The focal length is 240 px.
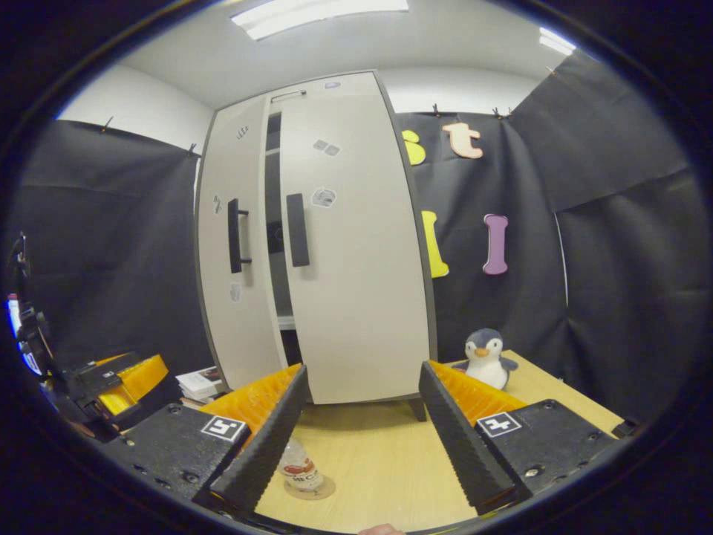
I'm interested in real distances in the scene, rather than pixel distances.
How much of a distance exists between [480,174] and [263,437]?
1176mm

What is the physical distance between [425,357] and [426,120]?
1.243 meters

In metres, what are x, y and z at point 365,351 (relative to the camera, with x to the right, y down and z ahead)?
(0.017, 0.177, 0.419)

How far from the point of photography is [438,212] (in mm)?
920

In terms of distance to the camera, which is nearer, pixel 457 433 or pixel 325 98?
pixel 457 433

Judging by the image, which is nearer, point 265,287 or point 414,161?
point 265,287

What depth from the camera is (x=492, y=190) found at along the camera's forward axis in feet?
2.935

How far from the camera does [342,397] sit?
0.414m

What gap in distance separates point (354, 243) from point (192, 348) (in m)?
0.981

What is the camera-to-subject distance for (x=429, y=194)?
0.932 m

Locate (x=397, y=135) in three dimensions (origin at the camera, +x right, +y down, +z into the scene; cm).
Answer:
(9.1, -33.1, 44.6)

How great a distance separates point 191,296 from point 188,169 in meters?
0.747

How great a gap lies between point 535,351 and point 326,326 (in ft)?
3.664

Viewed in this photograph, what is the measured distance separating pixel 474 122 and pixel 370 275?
119.0 cm

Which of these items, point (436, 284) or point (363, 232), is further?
point (436, 284)

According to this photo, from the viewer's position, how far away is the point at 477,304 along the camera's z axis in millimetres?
937

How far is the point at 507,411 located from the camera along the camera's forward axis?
0.071 metres

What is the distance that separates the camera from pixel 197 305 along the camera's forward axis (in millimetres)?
930

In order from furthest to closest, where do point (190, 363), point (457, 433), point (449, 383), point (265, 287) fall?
point (190, 363)
point (265, 287)
point (449, 383)
point (457, 433)

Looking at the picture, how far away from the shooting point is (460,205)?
91.3cm

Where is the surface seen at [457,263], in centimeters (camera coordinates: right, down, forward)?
(42.1, -2.1, 92.6)

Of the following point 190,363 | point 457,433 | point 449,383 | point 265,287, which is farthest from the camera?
point 190,363

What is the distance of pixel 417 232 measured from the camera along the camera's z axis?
432mm
